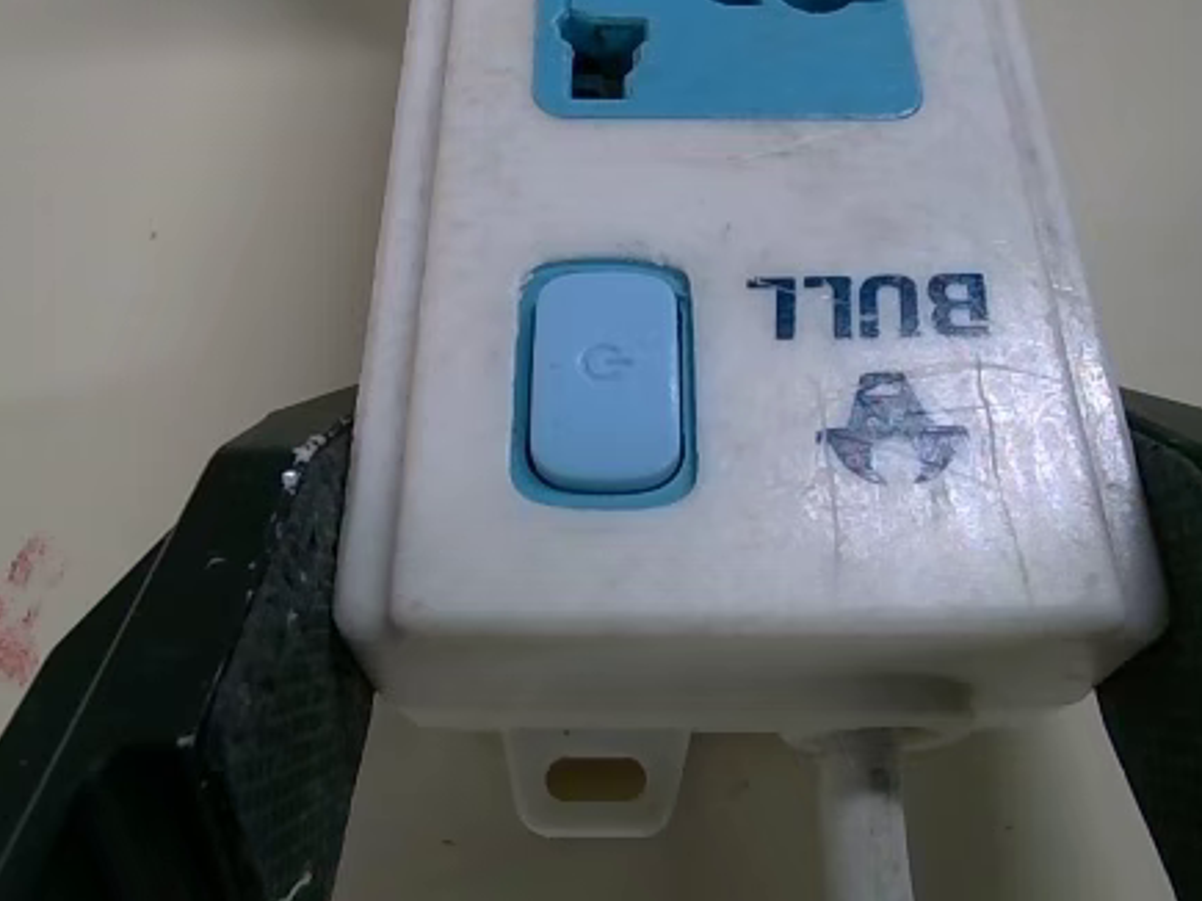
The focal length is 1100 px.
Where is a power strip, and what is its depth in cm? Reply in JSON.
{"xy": [741, 432], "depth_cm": 7.7}
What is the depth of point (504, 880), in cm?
9.3
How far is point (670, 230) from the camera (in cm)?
8.5
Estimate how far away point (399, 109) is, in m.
0.09
